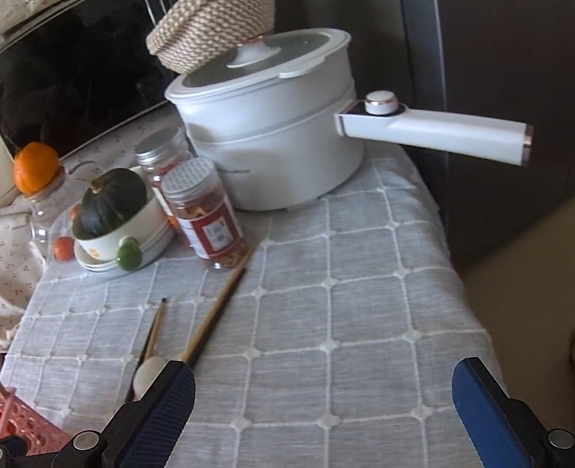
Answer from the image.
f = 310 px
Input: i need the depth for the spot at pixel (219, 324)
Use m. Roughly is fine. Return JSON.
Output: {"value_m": 0.36}
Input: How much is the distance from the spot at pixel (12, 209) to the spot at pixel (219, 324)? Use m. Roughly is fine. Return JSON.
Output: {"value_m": 0.57}
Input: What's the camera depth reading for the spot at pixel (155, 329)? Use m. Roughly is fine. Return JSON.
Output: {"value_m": 0.37}
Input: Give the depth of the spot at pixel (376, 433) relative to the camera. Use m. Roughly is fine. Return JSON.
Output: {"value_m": 0.24}
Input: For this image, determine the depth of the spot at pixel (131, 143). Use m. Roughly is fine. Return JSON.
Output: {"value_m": 0.66}
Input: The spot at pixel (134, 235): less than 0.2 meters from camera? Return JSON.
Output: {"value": false}
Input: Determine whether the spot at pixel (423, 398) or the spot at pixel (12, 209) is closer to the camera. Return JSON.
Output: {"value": "spot at pixel (423, 398)"}
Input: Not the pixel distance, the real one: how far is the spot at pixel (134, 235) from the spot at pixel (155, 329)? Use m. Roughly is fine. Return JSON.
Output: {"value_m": 0.12}
